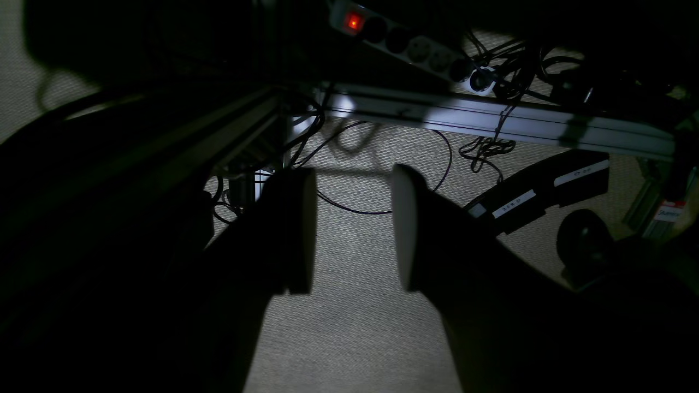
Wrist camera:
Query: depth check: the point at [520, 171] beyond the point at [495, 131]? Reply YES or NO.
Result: YES
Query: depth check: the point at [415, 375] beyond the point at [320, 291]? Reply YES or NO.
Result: YES
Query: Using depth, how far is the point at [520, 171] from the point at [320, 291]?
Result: 70.1 cm
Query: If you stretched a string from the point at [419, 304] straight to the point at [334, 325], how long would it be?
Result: 31.7 cm
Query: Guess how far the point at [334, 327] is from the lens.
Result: 108.9 cm
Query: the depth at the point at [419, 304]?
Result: 102.7 cm
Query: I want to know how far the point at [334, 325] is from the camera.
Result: 108.6 cm
